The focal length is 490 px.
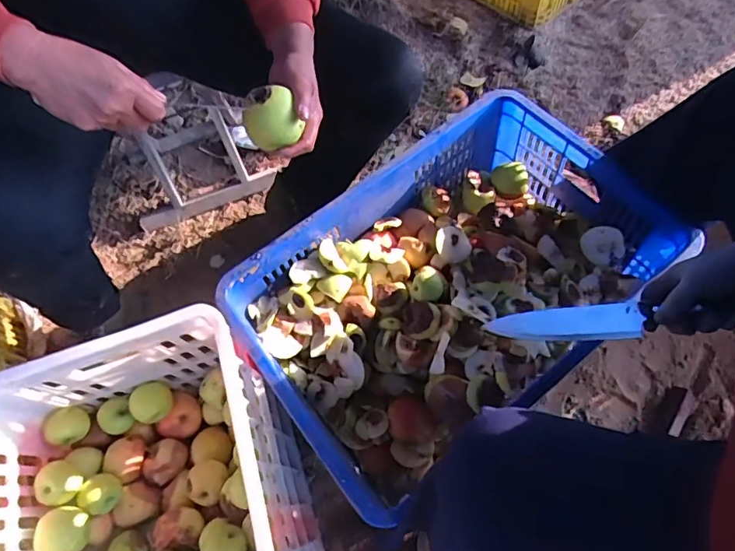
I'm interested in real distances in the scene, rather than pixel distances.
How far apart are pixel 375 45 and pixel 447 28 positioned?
72.2cm

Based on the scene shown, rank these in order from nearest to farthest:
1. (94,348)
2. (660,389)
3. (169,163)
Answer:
(94,348), (660,389), (169,163)

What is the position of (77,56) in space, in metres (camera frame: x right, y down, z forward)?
(-0.294, -0.222, 0.508)

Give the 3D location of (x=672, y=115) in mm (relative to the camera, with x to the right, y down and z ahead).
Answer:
(410, -215, 648)

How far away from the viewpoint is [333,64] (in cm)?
68.7

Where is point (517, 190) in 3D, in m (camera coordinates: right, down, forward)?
(0.282, -0.159, 0.911)

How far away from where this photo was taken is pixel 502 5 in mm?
1289

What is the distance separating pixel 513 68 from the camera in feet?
3.929

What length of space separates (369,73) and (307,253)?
0.303m

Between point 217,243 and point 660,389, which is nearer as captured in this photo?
point 660,389

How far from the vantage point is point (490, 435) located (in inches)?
15.63

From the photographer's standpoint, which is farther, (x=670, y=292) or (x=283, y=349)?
(x=283, y=349)

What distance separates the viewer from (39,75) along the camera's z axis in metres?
0.503

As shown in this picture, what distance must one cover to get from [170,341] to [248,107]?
1.087 ft

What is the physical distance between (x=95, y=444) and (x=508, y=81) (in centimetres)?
115.4

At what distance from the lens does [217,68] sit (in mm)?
746

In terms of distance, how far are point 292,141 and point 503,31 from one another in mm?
902

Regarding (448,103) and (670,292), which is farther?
(448,103)

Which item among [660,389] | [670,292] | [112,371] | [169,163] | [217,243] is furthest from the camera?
[169,163]

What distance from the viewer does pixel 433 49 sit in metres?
1.294

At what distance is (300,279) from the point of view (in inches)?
31.42

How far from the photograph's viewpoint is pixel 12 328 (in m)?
0.965

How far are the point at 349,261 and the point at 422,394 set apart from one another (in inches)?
9.69
